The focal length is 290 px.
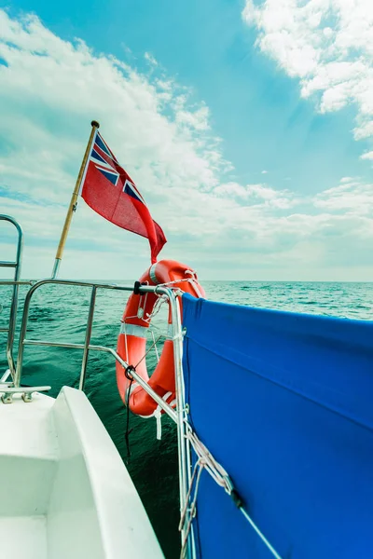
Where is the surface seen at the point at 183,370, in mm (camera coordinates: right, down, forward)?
(-13, 349, 1110)

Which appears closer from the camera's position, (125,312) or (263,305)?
(125,312)

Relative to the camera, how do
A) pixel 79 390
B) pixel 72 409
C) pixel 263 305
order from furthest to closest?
pixel 263 305 > pixel 79 390 > pixel 72 409

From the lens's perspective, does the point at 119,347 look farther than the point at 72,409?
Yes

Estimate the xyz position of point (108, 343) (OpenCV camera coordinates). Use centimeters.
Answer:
(-145, 119, 539)

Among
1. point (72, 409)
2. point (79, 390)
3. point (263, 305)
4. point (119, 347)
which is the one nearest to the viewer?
point (72, 409)

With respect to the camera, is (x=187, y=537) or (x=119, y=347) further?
(x=119, y=347)

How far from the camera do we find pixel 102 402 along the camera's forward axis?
3113 mm

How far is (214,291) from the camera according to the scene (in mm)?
27641

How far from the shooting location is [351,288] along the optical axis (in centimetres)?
4634

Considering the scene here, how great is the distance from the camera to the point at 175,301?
3.96ft

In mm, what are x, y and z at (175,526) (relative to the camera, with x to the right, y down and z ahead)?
(-60, 1380, 1614)

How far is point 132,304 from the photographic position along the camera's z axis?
2791mm

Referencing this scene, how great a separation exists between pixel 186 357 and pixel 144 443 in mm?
1781

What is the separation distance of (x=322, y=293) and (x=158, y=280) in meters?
29.4

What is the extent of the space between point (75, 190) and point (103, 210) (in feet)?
1.32

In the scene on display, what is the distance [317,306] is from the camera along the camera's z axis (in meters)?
13.5

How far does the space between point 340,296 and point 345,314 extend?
594 inches

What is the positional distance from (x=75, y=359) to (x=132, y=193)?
2855mm

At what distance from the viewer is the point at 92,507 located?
88 cm

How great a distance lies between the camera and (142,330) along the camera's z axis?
293 cm

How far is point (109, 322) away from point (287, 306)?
810 centimetres

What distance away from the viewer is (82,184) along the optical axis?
2.82 metres
